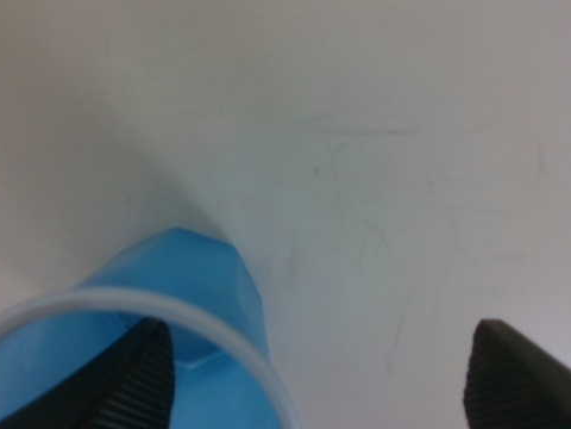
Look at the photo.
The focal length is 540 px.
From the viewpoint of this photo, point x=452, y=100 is 0.156 meters away.
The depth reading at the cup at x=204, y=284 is 0.154 meters.
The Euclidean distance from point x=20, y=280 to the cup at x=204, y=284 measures 0.058 meters.
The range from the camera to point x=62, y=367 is 0.150 meters.
